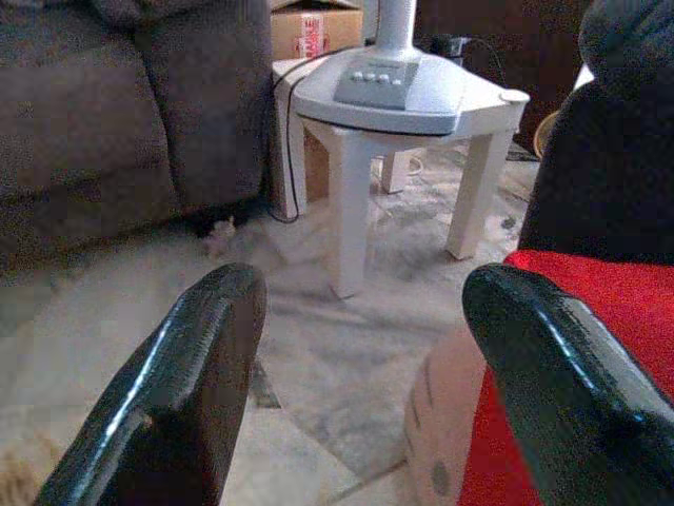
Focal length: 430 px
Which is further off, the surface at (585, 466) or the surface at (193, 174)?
That's the surface at (193, 174).
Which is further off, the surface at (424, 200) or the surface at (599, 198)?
That's the surface at (424, 200).
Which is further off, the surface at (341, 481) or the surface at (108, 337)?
That's the surface at (108, 337).
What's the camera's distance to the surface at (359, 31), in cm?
About 85.9 cm from the camera.
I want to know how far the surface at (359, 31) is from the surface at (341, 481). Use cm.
approx 80.2 cm
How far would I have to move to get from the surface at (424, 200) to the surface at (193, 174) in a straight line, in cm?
About 53.6 cm.
